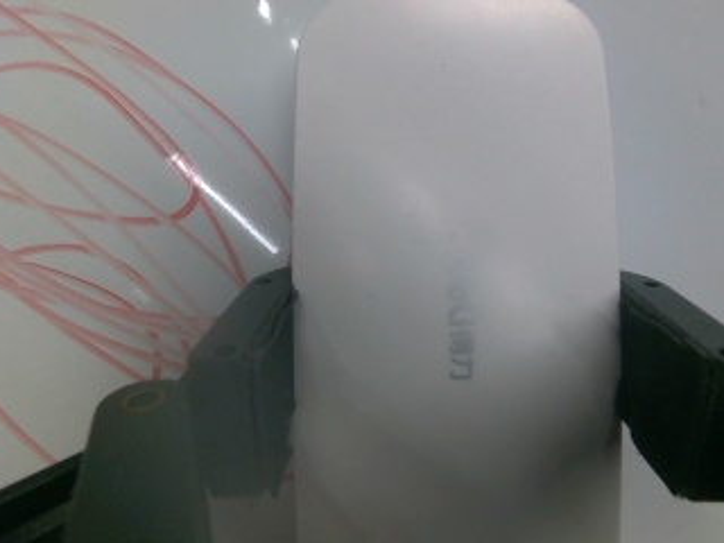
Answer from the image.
**Question:** What's the camera depth reading for point [426, 385]? Tell me briefly.
**Answer:** In camera coordinates, point [426, 385] has a depth of 8.3 centimeters.

**Question:** Which of these is closer to the viewer: point [71, 256] or point [591, 292]? Tell me briefly.
**Answer:** Looking at point [71, 256] and point [591, 292], the camera sits closer to point [591, 292].

**Question:** Tell me how far into the scene point [469, 69] sits, measured from the camera. Tell me briefly.
**Answer:** Point [469, 69] is at a depth of 8.8 centimeters.

**Question:** Quick one: depth of point [256, 28]? Tell me briefly.
**Answer:** The distance from the camera to point [256, 28] is 12.7 centimeters.

**Question:** What distance is point [125, 66] from the camera at? Tell me briefly.
**Answer:** In camera coordinates, point [125, 66] has a depth of 12.9 centimeters.

